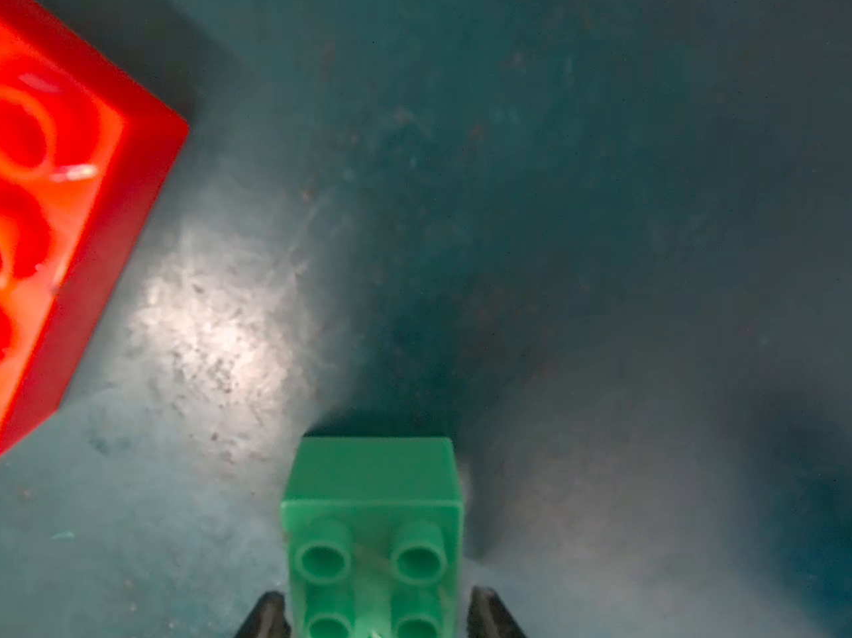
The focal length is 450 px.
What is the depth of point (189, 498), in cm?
10.6
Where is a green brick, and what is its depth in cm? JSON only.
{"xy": [372, 503], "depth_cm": 7.8}
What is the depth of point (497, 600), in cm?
8.8
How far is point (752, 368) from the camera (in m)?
0.089
